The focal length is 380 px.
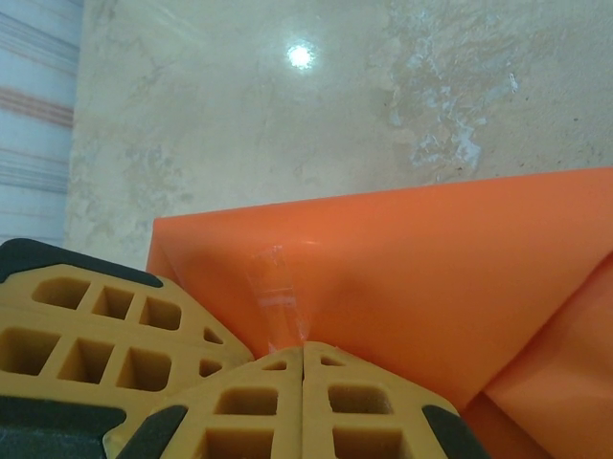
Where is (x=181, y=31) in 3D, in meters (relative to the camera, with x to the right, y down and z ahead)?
(-0.134, -0.215, 0.410)

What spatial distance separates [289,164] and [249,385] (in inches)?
9.57

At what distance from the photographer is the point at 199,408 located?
64mm

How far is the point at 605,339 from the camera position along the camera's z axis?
5.7 cm

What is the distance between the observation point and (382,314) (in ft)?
0.260

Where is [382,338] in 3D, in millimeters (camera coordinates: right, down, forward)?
(17, 24, 79)

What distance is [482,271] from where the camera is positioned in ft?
0.224

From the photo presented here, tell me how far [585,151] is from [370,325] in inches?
7.02

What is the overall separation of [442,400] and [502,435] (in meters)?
0.014

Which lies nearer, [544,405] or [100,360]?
[544,405]

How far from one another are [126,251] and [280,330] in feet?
1.263

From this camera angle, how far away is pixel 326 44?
29.2 centimetres

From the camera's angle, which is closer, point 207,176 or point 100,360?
point 100,360

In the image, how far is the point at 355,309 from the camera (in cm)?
8.3

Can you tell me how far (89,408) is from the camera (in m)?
0.069

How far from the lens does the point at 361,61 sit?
10.71 inches

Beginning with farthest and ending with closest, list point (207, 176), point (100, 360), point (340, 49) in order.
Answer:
point (207, 176) > point (340, 49) > point (100, 360)

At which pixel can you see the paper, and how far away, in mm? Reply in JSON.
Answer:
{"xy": [431, 277], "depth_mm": 73}
